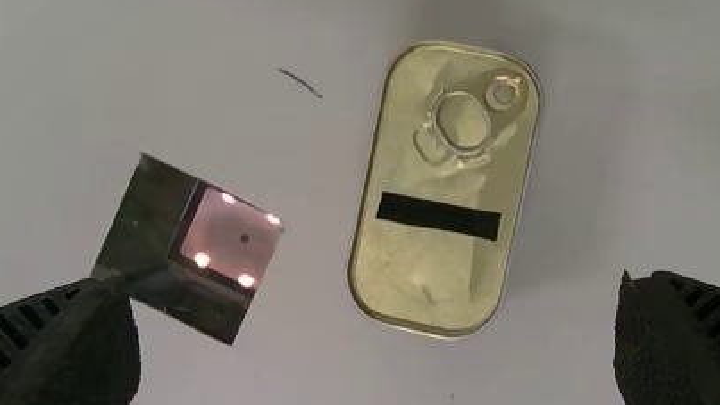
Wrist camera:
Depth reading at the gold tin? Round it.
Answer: 10 inches or so.
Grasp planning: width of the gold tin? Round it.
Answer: Something like 2 inches.
